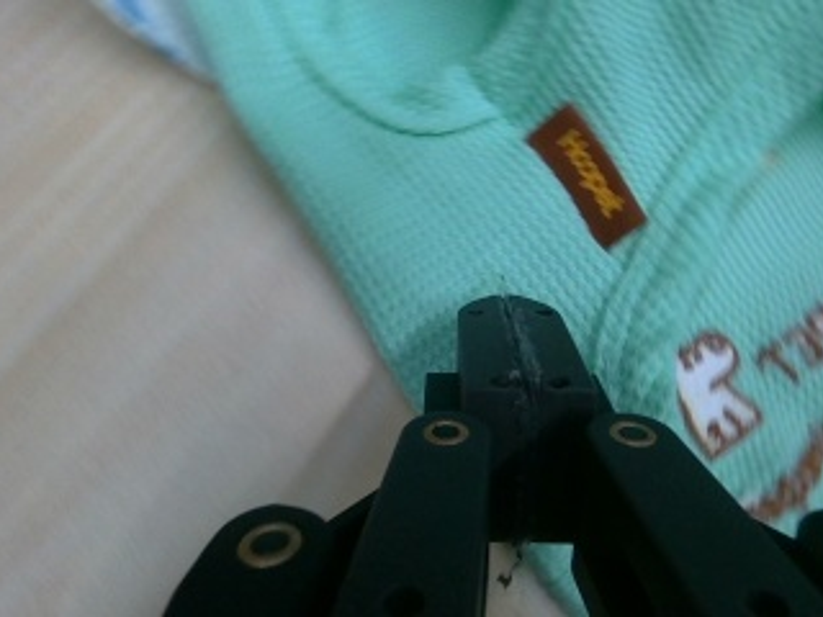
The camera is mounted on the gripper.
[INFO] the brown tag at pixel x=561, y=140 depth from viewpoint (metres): 0.130
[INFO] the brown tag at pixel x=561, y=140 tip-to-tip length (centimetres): 3.2
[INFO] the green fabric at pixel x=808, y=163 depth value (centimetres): 13.9
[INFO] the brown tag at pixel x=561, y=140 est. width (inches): 0.5
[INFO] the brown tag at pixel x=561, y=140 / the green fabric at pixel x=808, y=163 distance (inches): 2.5
